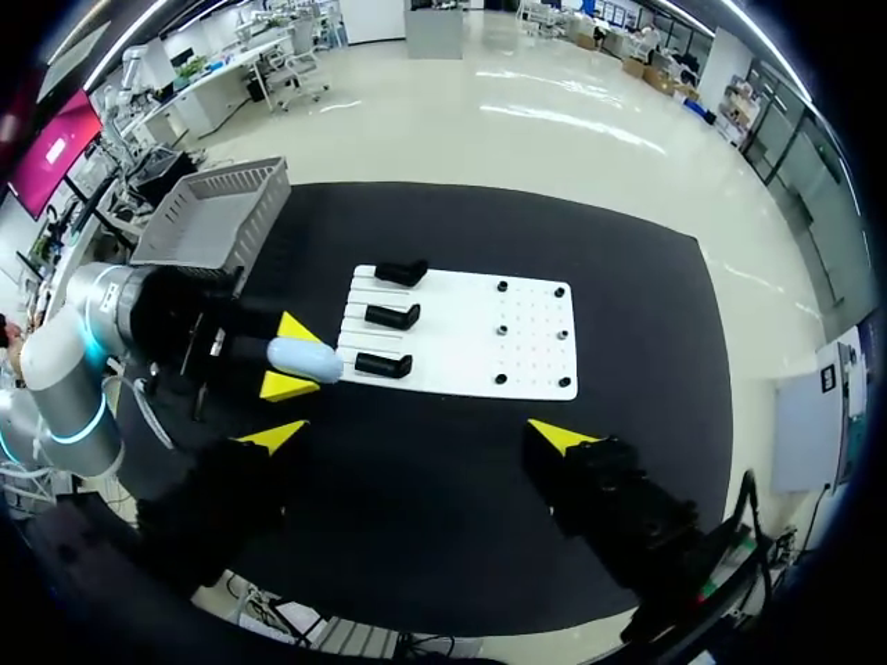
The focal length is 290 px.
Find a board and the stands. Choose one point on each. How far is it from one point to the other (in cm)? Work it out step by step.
Board: pixel (458, 312), depth: about 36.2 cm
Stands: pixel (391, 316), depth: about 33.9 cm
Gap in the image plane: about 8.0 cm
Depth gap = 36.2 - 33.9 = 2.3 cm
Straight-line distance = sqrt(gap in the image plane^2 + depth gap^2) = sqrt(8.0^2 + 2.3^2) = 8.3 cm
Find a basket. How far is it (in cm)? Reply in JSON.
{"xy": [215, 208], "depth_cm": 48.9}
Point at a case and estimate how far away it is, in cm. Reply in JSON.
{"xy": [306, 358], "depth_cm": 17.7}
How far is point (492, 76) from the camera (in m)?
2.23
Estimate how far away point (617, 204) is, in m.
1.47
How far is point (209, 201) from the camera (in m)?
0.50
